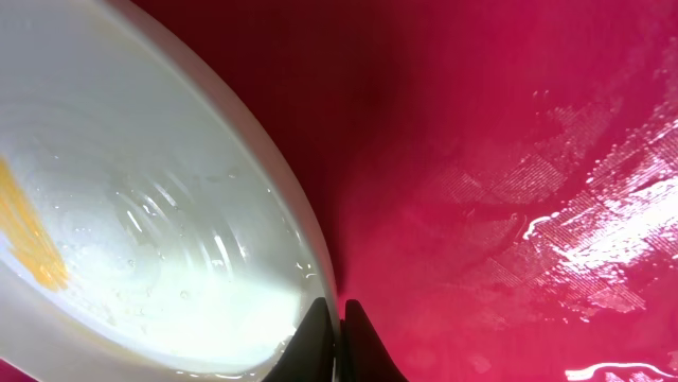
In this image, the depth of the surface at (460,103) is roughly 68 mm.
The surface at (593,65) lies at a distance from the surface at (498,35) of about 17 mm.
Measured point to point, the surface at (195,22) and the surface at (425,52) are 51 mm apart.
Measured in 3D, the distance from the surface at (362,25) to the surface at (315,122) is 23 mm.
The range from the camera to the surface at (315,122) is 79 mm.
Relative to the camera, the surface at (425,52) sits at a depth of 66 mm.
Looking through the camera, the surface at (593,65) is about 59 mm away.
